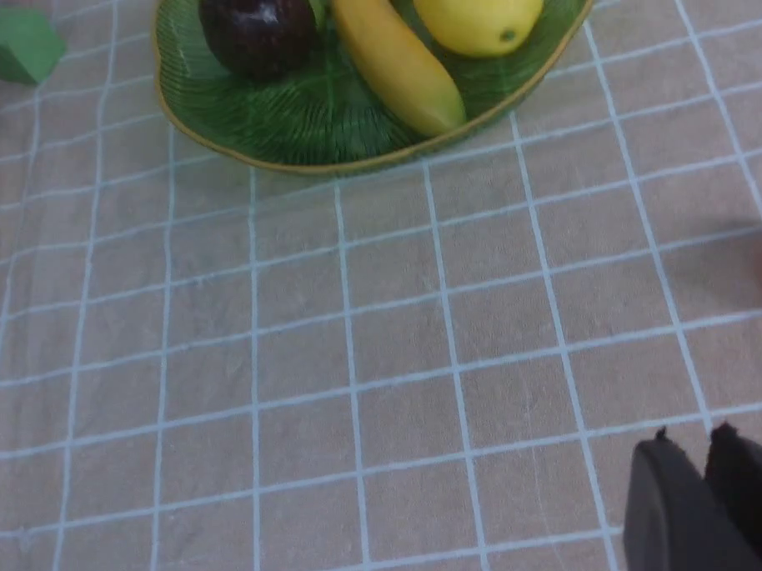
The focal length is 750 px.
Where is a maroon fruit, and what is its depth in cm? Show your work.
Location: (263, 36)
Edges: (207, 40), (318, 40)
Size in the image = 318 - 207 = 111 px
Actual size ≈ 6.0 cm
Distance from the camera = focal length × actual size / size in the image = 750 × 6.0 / 111 = 40.5 cm
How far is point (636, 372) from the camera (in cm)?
31.8
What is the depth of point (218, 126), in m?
0.422
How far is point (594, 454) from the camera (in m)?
0.308
